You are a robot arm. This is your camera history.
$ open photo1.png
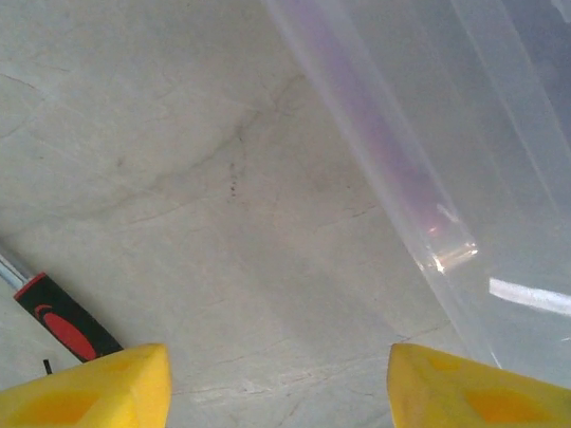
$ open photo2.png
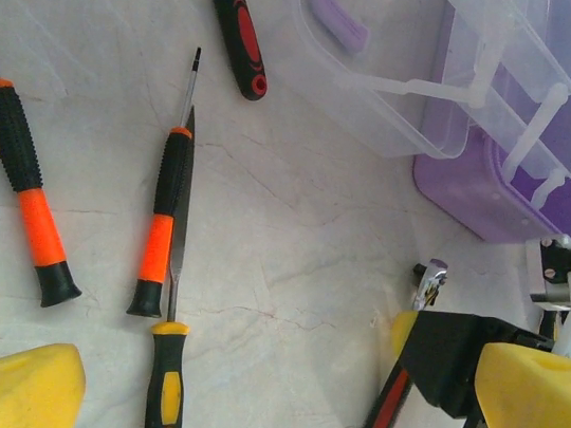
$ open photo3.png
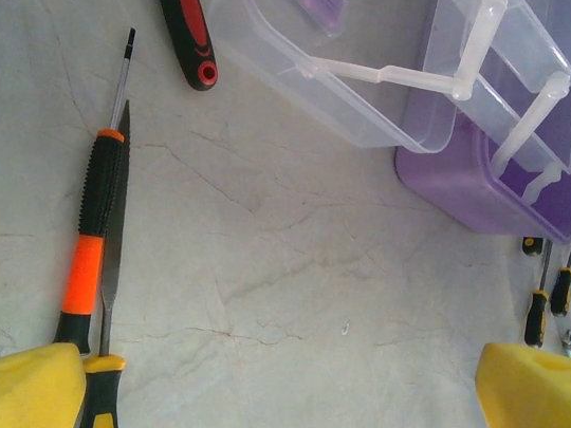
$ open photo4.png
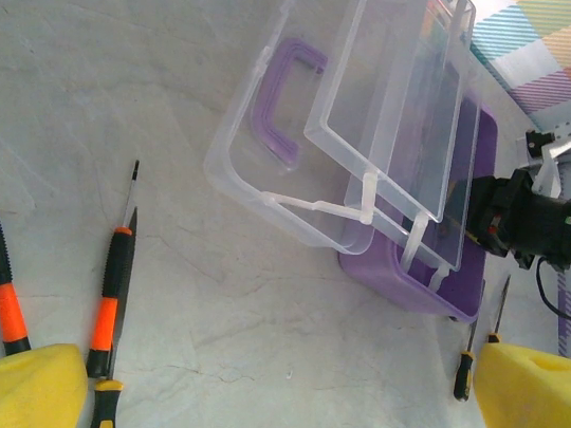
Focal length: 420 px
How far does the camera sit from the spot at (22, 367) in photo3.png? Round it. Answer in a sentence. The camera is 8 cm from the spot at (22, 367) in photo3.png.
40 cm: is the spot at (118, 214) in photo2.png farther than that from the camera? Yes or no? no
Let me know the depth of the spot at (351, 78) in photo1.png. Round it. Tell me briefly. Approximately 22 cm.
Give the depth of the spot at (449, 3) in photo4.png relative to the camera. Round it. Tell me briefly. Close to 39 cm.
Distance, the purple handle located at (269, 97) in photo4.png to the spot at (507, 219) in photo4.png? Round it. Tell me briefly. Just about 24 cm.
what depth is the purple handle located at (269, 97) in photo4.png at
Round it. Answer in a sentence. That's 38 cm.
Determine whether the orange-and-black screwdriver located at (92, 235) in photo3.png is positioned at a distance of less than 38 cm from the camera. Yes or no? yes
